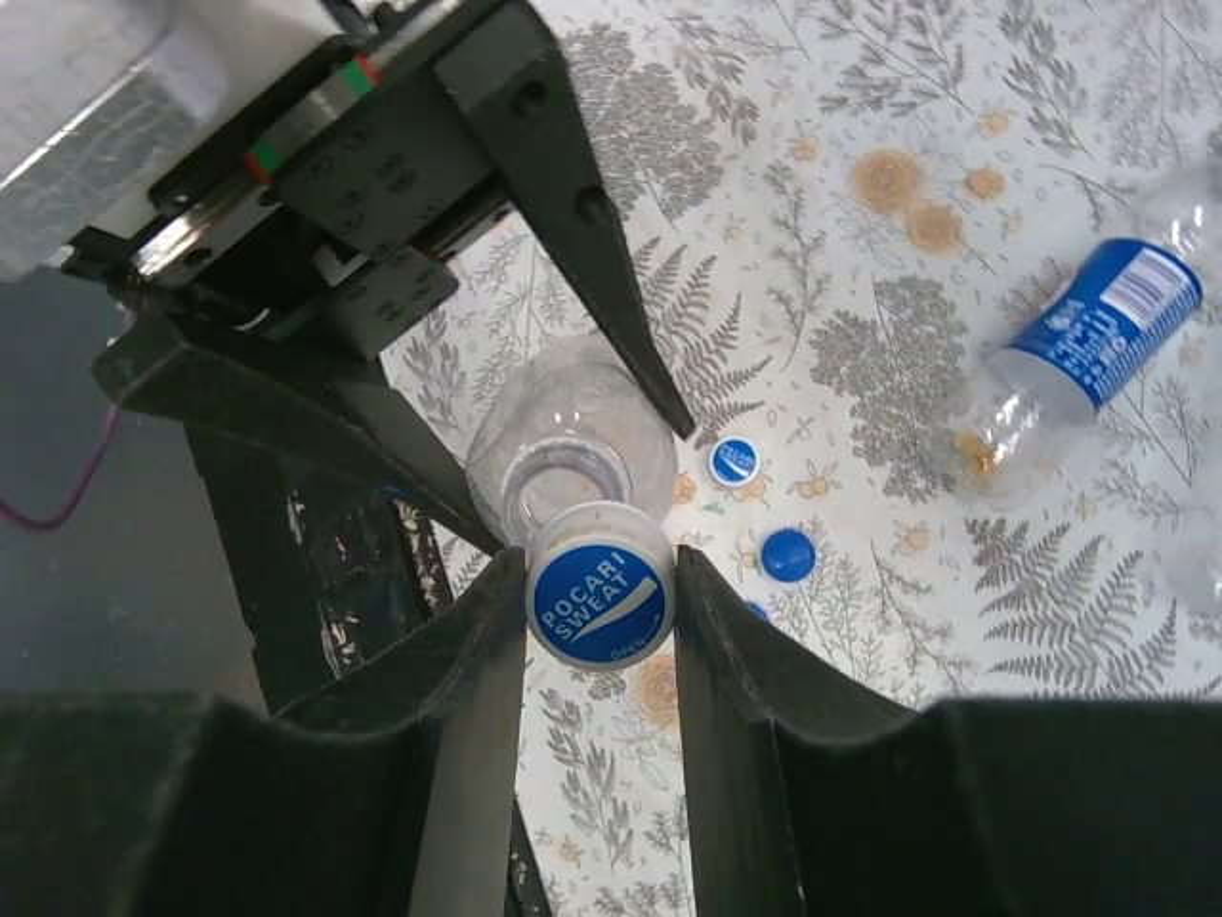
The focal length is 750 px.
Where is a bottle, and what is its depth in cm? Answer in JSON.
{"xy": [1012, 425], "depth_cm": 41.1}
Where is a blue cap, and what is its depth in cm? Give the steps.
Pixel: (787, 554)
Edges: (760, 555), (816, 555)
Size in pixels = 816 - 760 = 56 px
True size ≈ 3.0 cm
Depth = focal length * true size / size in pixels = 750 * 3.0 / 56 = 40.2 cm
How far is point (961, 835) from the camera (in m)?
0.03
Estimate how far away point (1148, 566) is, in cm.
39.4
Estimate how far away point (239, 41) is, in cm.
12.6
